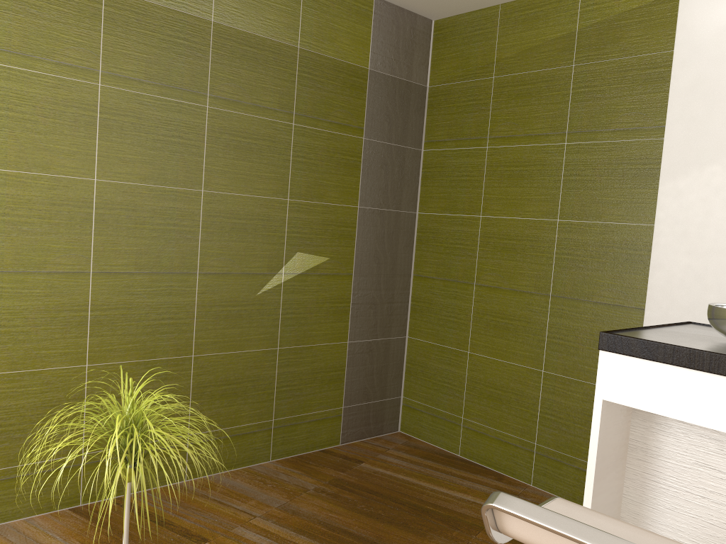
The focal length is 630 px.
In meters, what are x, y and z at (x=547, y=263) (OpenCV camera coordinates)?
(1.02, -0.05, 3.47)

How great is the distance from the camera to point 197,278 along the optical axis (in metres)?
3.17

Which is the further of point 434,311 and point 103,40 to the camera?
point 434,311

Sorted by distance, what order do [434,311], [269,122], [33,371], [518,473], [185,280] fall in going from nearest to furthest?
[33,371] → [185,280] → [269,122] → [518,473] → [434,311]

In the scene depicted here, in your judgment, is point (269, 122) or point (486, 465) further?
point (486, 465)

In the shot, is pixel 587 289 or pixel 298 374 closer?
pixel 587 289

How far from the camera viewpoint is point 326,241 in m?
3.70

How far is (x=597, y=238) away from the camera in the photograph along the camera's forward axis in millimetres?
3259

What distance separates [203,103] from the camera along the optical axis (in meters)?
3.09

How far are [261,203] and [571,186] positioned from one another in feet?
5.46

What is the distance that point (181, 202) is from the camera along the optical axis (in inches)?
121

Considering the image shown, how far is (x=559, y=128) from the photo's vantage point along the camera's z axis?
3.42 meters

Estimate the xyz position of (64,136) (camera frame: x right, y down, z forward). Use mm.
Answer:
(-1273, -580, 2684)

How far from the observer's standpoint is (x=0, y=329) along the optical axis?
8.53 feet

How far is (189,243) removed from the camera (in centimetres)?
312

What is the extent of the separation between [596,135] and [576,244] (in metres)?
0.57

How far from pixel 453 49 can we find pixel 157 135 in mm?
2002

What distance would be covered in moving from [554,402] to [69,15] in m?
3.01

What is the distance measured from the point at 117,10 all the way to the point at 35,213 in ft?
3.15

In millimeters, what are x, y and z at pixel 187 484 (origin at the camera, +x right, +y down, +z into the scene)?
(-896, 1088, 3210)

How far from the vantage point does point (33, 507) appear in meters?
2.76

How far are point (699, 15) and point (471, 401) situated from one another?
2.37 meters

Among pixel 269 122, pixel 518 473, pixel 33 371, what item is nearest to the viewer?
pixel 33 371
